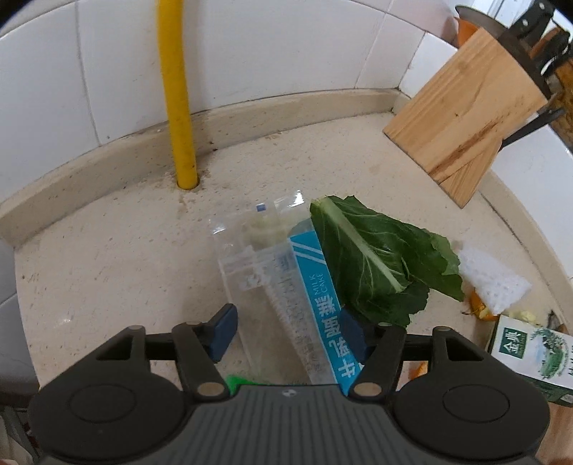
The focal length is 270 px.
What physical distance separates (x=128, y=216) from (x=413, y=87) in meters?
0.446

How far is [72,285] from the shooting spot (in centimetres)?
14.8

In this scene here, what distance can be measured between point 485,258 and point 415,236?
4.13 inches

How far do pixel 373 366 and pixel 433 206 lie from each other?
269 mm

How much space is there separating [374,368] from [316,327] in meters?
0.084

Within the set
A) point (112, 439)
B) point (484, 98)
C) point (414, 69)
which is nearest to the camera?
point (112, 439)

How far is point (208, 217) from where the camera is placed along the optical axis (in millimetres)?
204

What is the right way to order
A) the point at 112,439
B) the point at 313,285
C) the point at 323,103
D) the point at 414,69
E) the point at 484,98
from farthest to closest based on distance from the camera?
1. the point at 414,69
2. the point at 323,103
3. the point at 484,98
4. the point at 313,285
5. the point at 112,439

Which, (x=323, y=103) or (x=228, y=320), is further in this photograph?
(x=323, y=103)

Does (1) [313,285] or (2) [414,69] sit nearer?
(1) [313,285]

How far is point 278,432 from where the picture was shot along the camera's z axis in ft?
0.146

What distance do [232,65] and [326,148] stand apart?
139 mm

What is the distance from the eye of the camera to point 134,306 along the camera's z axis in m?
0.155

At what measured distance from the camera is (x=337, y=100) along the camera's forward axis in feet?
0.986

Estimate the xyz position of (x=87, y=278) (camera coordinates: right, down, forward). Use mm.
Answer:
(-147, 23, 154)

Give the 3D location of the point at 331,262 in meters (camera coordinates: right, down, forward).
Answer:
(0.029, 0.010, 0.182)

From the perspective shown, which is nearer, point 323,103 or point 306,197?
point 306,197

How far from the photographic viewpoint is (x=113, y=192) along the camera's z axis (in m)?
0.195

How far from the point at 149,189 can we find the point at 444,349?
0.232m

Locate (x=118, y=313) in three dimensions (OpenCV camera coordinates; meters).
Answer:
(-0.114, 0.045, 0.149)

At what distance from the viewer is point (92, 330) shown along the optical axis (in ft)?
0.451

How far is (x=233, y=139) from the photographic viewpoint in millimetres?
248

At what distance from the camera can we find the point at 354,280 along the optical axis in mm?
180
